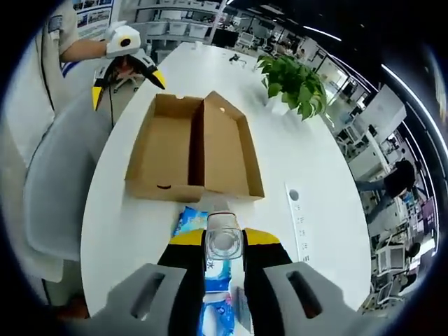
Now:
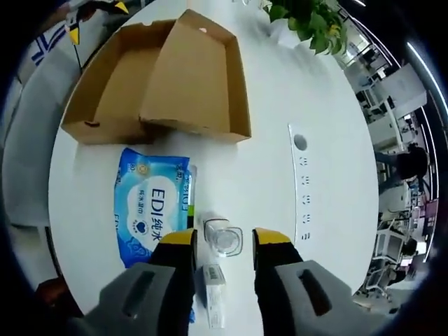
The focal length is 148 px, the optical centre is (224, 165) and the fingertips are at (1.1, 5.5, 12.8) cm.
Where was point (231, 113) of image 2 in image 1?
[248, 179]
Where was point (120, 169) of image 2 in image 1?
[181, 221]
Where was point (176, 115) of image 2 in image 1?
[221, 185]
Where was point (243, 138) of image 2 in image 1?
[258, 198]
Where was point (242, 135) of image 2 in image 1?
[258, 196]
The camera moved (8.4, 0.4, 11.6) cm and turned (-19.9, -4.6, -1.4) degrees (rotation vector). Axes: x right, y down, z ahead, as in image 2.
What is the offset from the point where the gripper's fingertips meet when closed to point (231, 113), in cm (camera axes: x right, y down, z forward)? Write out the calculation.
Same point in image 1: (248, 179)
Lens distortion: small
Corrected for the turn = (248, 179) rotated by (19.9, 4.6, 1.4) degrees = (262, 127)
Shift in x = 262 - 231 = 31 px
Pixels from centre = 262 - 224 = 38 px
Depth = (focal length × move right - pixels from centre × move ahead) / shift = (148 × 8.4 - 38 × 11.6) / 31 = (1243.2 - 440.8) / 31 = 802.4 / 31 = 25.9 cm
Right of the camera ≈ 1.2 cm
Down from the camera ≈ -9.6 cm
Offset = (right, down, depth) - fingertips = (1.2, -9.6, 25.9) - (1.1, 5.5, 12.8) = (0.1, -15.1, 13.1) cm
Would closing now pinch that exact spot? no
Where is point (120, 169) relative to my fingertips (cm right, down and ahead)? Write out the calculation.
Same point in image 1: (181, 221)
Lens distortion: too large to triangulate
Depth ≈ 17.1 cm
Right of the camera ≈ -14.7 cm
Down from the camera ≈ 0.6 cm
Offset = (right, down, depth) - fingertips = (-14.7, 0.6, 17.1) - (1.1, 5.5, 12.8) = (-15.8, -4.9, 4.3) cm
Would closing now pinch that exact spot? no
